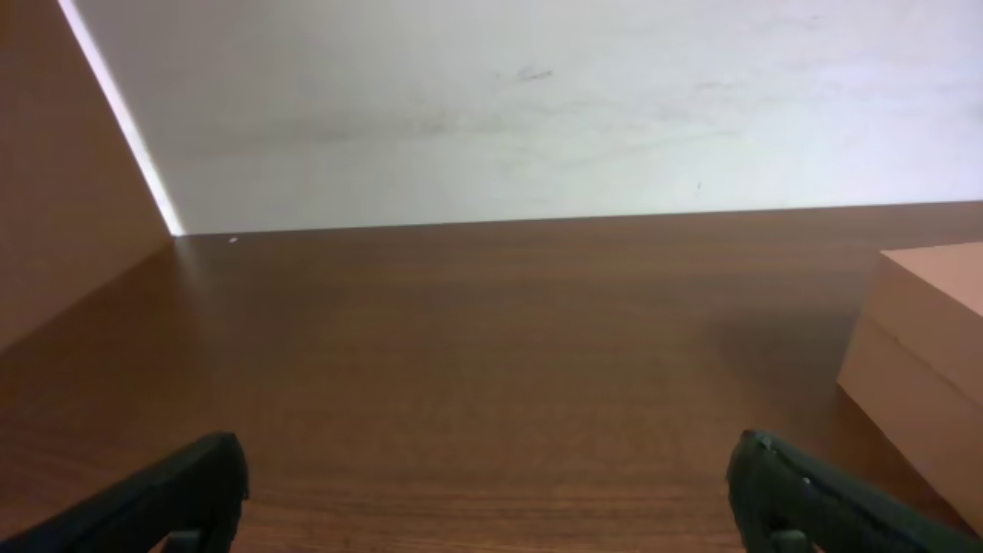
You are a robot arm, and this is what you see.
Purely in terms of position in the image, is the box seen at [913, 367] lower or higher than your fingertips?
Higher
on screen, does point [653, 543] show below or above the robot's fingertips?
Below
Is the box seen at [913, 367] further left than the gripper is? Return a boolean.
False
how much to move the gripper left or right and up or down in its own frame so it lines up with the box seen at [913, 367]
Right by 23.0 centimeters, down by 9.0 centimeters
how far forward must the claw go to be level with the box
About 15.0 centimeters
